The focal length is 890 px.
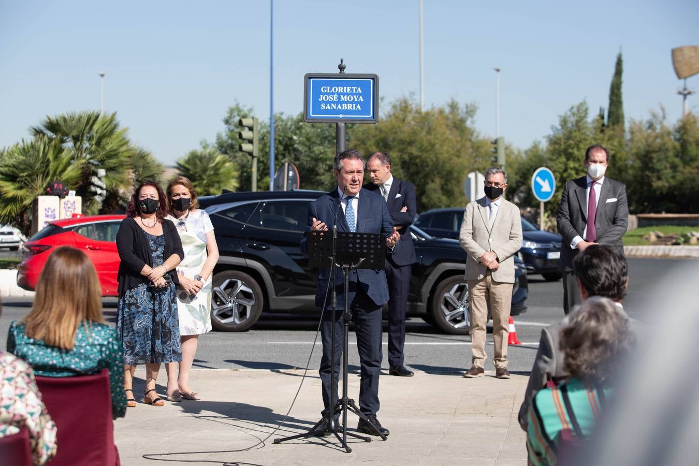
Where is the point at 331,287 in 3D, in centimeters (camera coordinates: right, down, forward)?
(-12, 38, 622)

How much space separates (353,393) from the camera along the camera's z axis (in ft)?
25.2

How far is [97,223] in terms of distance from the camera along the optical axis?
1365cm

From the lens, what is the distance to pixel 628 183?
161 feet

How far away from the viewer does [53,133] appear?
71.6 ft

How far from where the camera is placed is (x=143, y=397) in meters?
7.59

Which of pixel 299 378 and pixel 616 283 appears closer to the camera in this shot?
pixel 616 283

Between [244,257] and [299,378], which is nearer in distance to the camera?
[299,378]

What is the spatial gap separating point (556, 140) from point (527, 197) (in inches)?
687

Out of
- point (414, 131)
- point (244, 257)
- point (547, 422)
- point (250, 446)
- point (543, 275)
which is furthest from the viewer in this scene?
point (414, 131)

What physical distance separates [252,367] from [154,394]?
2088mm

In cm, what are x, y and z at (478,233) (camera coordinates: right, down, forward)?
(126, 0, 870)

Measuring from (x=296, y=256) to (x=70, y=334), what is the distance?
26.5 feet

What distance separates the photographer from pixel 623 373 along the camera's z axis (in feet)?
8.04

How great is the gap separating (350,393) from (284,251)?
4.36 metres

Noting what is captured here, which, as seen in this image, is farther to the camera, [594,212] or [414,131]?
[414,131]

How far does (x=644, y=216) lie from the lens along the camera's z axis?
44.7 meters

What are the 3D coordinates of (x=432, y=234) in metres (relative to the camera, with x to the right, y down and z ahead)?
(1.83, 0.04, 19.56)

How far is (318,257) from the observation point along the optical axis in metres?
5.88

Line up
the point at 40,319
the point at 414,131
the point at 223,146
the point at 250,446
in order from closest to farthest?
the point at 40,319, the point at 250,446, the point at 414,131, the point at 223,146

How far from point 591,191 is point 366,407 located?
290 centimetres

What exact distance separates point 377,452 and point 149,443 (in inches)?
59.7

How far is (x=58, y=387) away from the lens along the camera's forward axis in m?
3.62
